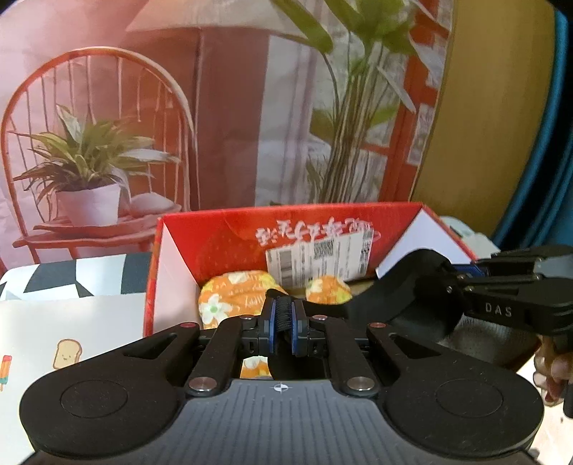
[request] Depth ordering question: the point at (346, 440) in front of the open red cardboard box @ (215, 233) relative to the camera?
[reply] Yes
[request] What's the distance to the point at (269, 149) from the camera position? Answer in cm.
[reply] 47.0 centimetres
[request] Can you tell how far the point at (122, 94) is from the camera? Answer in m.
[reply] 0.321 metres
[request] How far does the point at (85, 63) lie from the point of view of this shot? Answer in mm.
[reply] 260 millimetres
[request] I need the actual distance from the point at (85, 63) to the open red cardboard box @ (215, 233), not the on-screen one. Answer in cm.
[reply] 36.1 centimetres
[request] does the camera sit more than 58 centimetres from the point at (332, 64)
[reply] No
